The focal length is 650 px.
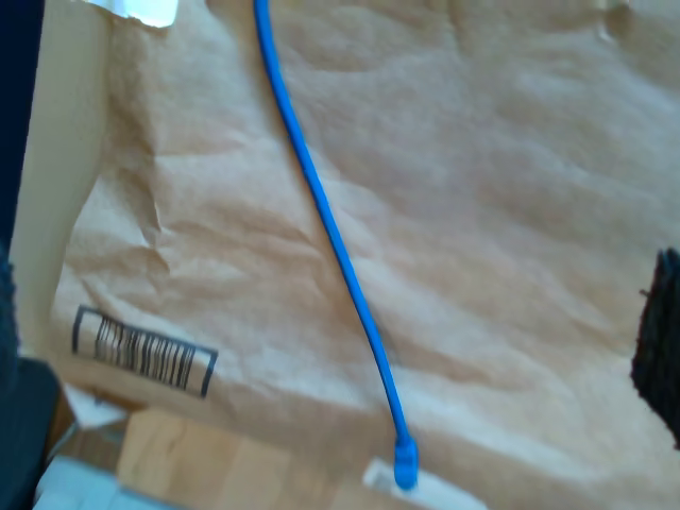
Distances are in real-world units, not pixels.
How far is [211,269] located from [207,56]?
0.106 meters

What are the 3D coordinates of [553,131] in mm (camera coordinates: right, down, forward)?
(94, -55, 297)

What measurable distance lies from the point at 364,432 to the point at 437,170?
0.154m

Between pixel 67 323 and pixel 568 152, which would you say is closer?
pixel 568 152

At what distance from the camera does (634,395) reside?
349mm

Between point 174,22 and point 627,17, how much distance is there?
0.646ft

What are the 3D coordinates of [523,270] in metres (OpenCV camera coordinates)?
(0.089, 0.009, 0.329)

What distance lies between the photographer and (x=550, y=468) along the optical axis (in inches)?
14.06

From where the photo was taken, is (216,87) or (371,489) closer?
(216,87)

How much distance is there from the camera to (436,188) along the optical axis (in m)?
0.317

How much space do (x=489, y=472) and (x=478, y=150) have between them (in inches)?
7.09

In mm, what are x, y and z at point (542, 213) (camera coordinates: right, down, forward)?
(94, -19, 315)

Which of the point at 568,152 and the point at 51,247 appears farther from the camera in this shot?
the point at 51,247

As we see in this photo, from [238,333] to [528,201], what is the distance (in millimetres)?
167

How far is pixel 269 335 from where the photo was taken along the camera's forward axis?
0.353 meters

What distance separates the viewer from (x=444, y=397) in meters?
0.356

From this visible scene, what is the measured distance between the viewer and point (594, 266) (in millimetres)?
322

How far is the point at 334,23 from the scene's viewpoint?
28.8cm

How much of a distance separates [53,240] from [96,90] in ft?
0.298

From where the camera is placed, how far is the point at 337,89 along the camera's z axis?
30.1 cm

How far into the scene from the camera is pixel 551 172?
30.5cm
